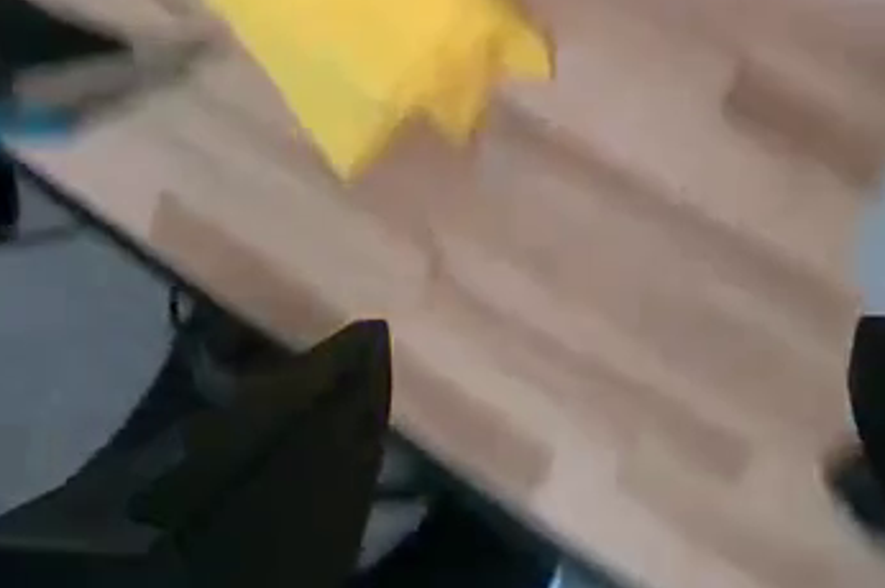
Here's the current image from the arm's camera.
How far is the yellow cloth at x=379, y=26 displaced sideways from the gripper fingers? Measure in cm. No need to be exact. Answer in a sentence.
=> Centering the tool tip on the yellow cloth at x=379, y=26 calls for a sideways translation of 10 centimetres to the left.
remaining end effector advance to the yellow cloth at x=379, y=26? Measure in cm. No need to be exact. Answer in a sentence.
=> The approach depth from the fingertips to the yellow cloth at x=379, y=26 is about 36 centimetres.
